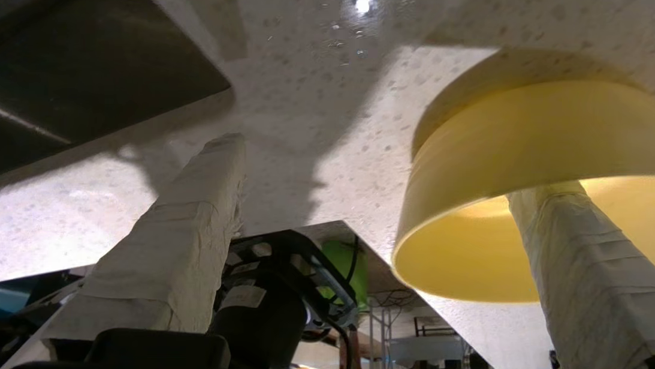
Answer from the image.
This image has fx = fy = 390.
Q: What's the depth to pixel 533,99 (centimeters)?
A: 13.4 cm
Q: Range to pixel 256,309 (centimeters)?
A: 36.5 cm
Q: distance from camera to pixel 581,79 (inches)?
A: 5.5 in
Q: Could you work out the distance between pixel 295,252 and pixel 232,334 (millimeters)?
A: 93 mm
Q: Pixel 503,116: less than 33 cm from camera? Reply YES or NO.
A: YES
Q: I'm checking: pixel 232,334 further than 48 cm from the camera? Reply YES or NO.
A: NO
